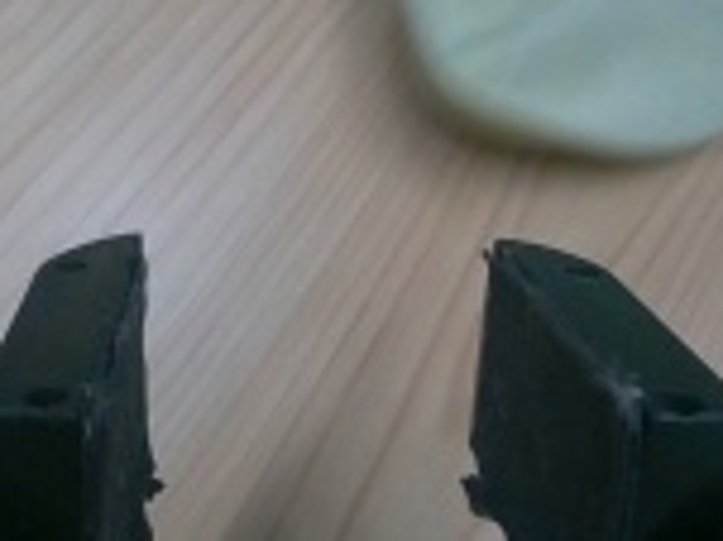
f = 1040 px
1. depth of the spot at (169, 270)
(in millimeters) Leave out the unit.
152
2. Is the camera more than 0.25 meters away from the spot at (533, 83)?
No.
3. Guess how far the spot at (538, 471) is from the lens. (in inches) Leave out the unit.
3.6
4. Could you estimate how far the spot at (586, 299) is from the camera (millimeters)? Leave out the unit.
92
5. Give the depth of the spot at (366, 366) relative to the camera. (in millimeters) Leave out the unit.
148
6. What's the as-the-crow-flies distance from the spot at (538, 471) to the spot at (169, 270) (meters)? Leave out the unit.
0.076
